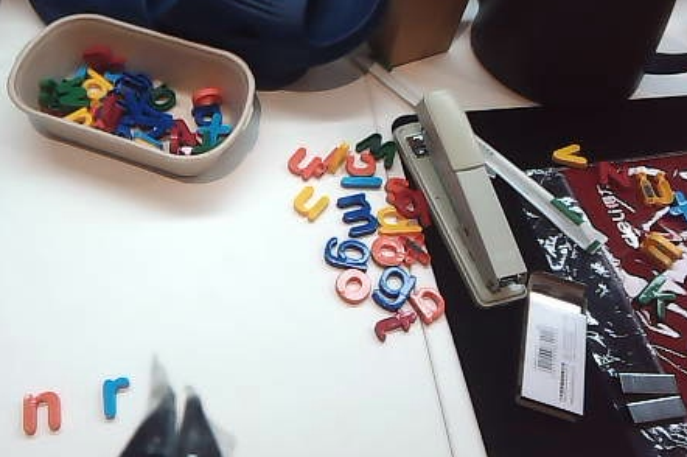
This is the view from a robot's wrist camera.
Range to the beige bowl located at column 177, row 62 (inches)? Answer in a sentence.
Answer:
From the viewpoint of this photo, the beige bowl located at column 177, row 62 is 23.3 in away.
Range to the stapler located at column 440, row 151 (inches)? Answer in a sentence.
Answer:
From the viewpoint of this photo, the stapler located at column 440, row 151 is 20.4 in away.
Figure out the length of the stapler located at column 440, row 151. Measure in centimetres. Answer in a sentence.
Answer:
The overall length of the stapler located at column 440, row 151 works out to 15.3 cm.
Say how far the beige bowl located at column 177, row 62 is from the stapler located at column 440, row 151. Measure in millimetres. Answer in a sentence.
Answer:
As the crow flies, the beige bowl located at column 177, row 62 to the stapler located at column 440, row 151 is 225 mm.
